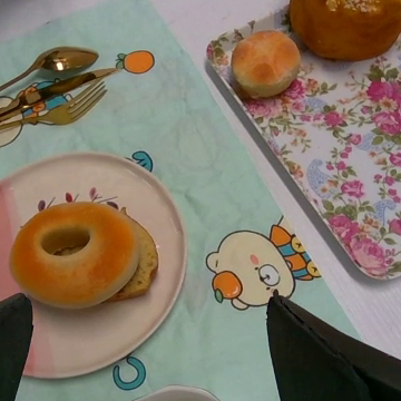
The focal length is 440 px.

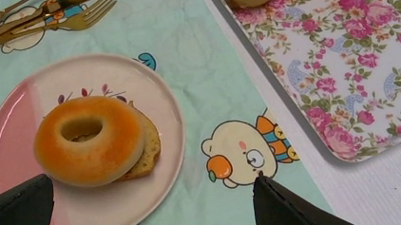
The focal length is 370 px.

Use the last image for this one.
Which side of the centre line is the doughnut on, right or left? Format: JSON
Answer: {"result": "left"}
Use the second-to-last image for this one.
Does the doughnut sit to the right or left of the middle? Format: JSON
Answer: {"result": "left"}
